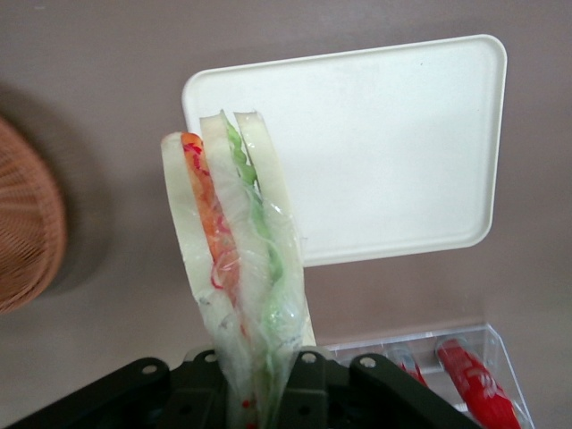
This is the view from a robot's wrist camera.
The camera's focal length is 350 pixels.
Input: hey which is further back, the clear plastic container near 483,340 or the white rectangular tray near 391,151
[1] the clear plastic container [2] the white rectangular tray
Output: [1]
